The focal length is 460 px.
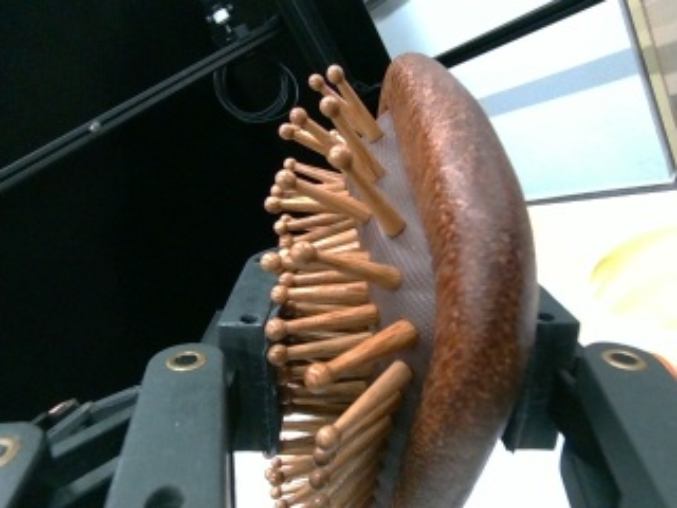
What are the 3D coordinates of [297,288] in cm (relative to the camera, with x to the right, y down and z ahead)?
(-0.8, 0.7, 9.0)

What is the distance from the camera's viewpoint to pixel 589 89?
1272mm

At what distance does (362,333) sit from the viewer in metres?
0.09

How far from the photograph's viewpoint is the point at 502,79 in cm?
140.4

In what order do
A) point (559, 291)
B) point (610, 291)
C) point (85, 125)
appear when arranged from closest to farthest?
1. point (610, 291)
2. point (559, 291)
3. point (85, 125)

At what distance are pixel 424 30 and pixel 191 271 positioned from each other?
103.9 centimetres

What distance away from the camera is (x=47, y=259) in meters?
1.10

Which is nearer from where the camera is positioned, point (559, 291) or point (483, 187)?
point (483, 187)

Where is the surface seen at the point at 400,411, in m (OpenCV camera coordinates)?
(0.011, 0.027, 0.079)

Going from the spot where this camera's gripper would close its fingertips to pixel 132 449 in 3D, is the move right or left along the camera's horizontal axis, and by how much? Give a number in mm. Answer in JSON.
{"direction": "left", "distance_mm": 34}

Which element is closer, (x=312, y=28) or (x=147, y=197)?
(x=147, y=197)

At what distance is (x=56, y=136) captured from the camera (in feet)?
3.59

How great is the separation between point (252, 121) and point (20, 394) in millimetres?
968

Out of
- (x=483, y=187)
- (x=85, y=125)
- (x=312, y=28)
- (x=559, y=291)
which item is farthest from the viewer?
(x=312, y=28)

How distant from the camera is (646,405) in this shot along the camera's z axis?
0.210ft

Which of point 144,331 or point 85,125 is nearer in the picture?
point 85,125

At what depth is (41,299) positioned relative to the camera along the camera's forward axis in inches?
43.26

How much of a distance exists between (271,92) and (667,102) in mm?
1119

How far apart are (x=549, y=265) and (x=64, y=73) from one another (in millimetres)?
1199

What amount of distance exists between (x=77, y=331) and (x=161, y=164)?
0.49 m

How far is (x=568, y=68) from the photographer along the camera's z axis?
4.172 ft

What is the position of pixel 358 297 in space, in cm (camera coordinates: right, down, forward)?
(0.4, 0.8, 9.0)

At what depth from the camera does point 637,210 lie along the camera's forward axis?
41.4 centimetres

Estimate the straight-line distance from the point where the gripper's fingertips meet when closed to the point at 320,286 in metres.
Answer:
0.02

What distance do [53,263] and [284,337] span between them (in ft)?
4.05

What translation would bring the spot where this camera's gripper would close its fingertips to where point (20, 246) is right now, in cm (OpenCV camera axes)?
(-75.4, -2.6, 94.9)

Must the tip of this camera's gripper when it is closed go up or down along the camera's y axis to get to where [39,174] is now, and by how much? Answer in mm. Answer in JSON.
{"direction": "up", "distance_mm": 195}
